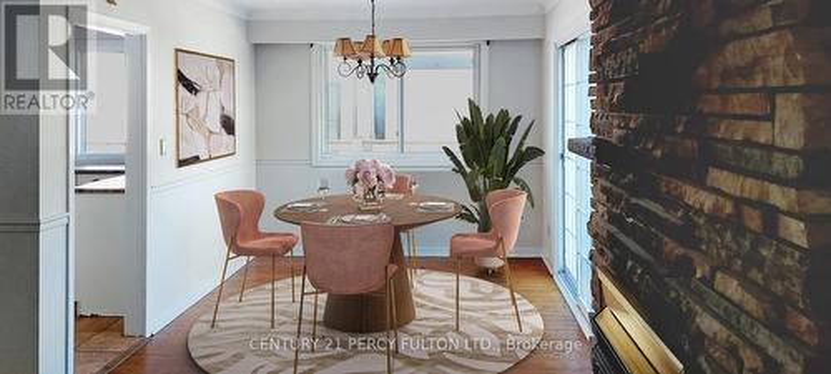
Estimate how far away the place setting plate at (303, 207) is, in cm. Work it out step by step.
Edges: (285, 206), (326, 206)
Real span ≈ 27.4 cm
Span in the image = 326 − 285 = 41 px
Focal length ≈ 640 px
Depth = focal length × real span / span in the image = 640 × 27.4 / 41 = 427.7 cm
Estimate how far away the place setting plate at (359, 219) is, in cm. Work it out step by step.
Edges: (327, 220), (391, 218)
Real span ≈ 37.8 cm
Span in the image = √((391 − 327)² + (220 − 218)²) = 64 px
Depth = focal length × real span / span in the image = 640 × 37.8 / 64 = 378.0 cm
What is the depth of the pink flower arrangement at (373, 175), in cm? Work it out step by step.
Edges: (346, 171), (395, 175)
Real span ≈ 32.5 cm
Span in the image = √((395 − 346)² + (175 − 171)²) = 49 px
Depth = focal length × real span / span in the image = 640 × 32.5 / 49 = 424.5 cm
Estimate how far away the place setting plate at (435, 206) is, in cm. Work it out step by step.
Edges: (416, 206), (455, 206)
Real span ≈ 25.3 cm
Span in the image = 455 − 416 = 39 px
Depth = focal length × real span / span in the image = 640 × 25.3 / 39 = 415.2 cm
